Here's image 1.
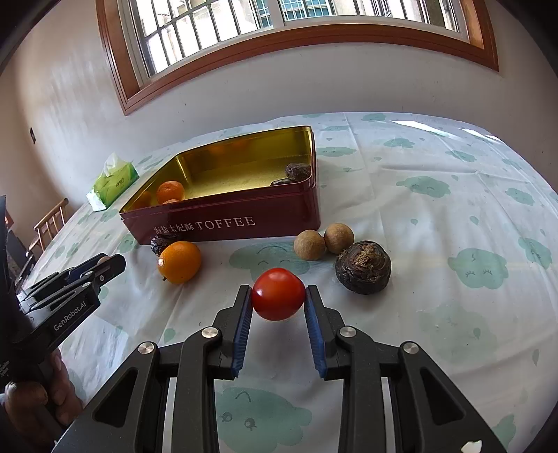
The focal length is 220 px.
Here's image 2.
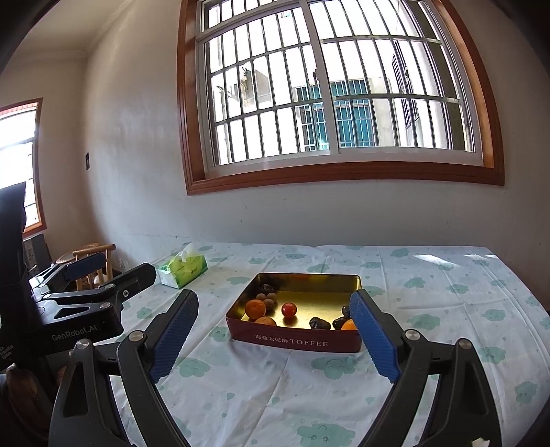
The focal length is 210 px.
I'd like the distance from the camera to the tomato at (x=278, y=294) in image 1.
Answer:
Close to 4.2 inches.
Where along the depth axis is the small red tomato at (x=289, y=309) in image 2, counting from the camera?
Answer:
The camera is 15.4 inches from the small red tomato at (x=289, y=309) in image 2.
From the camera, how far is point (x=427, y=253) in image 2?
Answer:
I'd say 21.1 inches.
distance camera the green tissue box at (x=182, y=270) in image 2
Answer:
It's roughly 22.0 inches from the lens.
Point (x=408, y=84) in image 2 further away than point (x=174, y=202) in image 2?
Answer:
No.
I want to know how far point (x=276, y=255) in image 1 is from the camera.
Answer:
Roughly 7.0 inches.
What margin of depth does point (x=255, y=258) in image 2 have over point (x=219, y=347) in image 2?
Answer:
I'd say 14.7 inches.
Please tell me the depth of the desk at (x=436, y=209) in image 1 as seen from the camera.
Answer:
6.8 inches, roughly.
